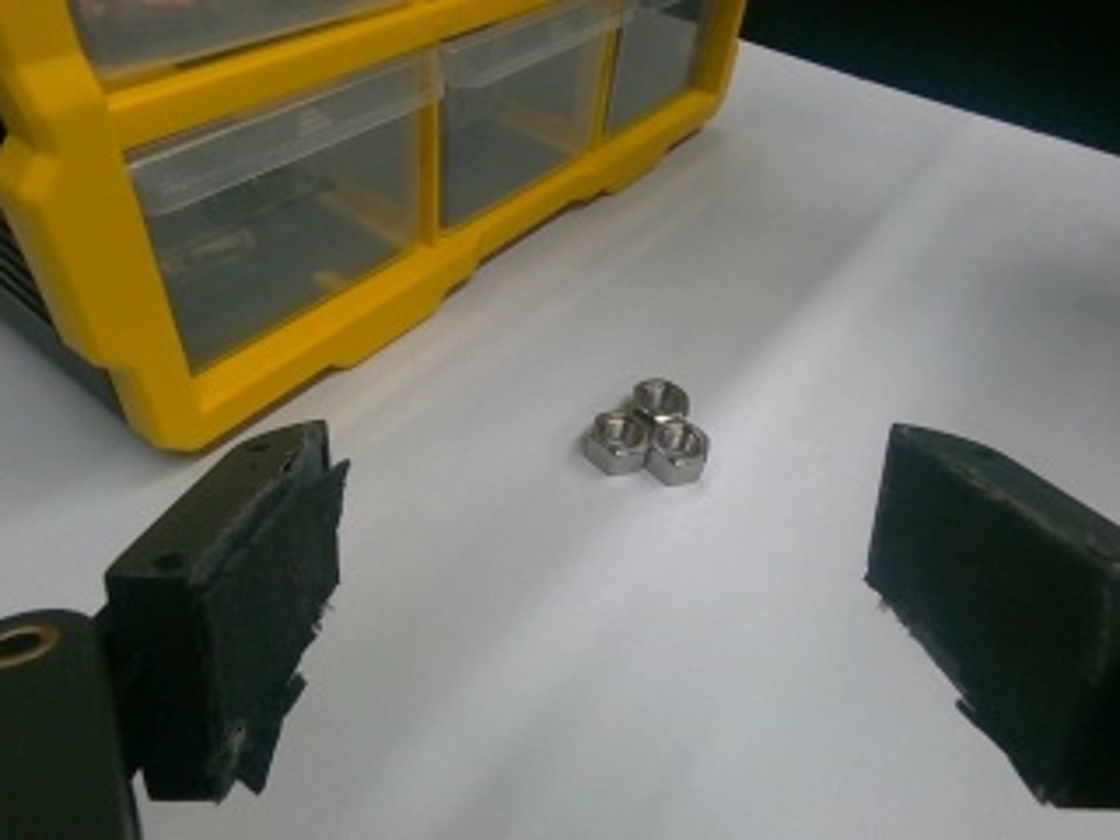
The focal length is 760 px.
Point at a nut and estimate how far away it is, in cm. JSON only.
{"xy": [680, 442], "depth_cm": 27.9}
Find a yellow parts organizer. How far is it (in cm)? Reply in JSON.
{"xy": [264, 190], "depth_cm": 23.7}
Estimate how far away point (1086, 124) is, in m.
0.660
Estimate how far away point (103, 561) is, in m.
0.230
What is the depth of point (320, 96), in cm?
22.6
